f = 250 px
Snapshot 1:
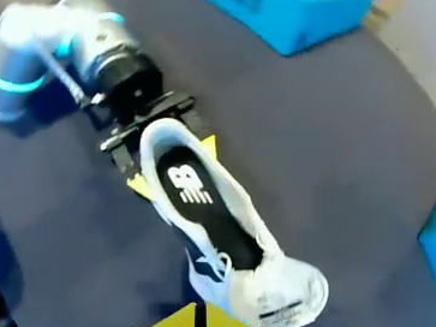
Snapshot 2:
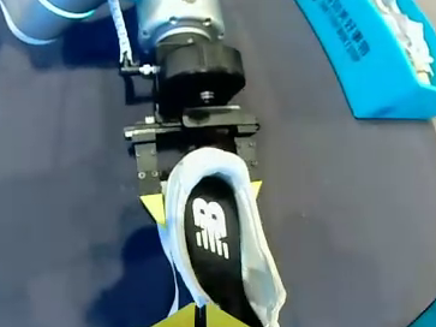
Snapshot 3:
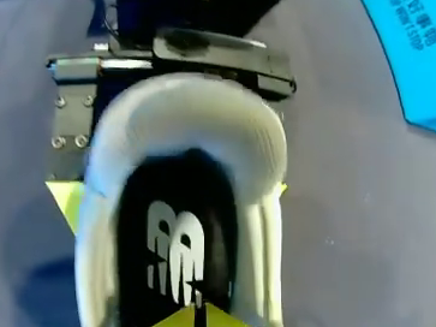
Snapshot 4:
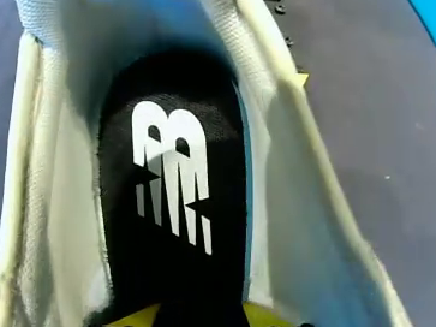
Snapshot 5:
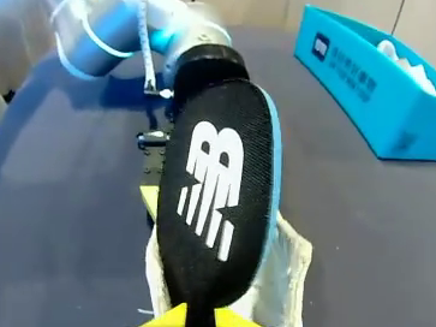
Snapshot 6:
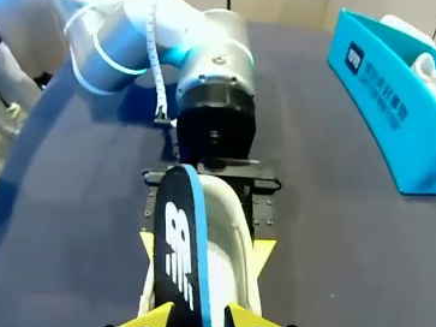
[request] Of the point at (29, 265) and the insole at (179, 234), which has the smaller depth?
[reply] The insole at (179, 234), by the look of it.
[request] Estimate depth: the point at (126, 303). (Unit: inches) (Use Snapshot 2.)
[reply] I'd estimate 9.2 inches.
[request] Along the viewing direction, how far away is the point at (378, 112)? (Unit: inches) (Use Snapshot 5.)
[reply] Depth: 13.4 inches.
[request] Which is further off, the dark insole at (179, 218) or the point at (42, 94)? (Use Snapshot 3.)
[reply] I'd go with the point at (42, 94).
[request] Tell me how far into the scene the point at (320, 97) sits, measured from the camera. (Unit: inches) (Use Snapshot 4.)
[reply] Its depth is about 5.9 inches.
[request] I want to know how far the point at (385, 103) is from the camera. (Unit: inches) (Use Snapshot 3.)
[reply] 9.5 inches.
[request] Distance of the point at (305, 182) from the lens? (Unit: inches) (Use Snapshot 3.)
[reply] It's roughly 7.6 inches from the lens.
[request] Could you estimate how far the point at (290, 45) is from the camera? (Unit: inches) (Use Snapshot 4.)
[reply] 6.1 inches, roughly.
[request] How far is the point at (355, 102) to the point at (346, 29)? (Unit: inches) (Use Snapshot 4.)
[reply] About 2.7 inches.
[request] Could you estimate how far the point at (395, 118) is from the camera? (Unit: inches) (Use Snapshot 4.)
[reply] It's 6.0 inches away.
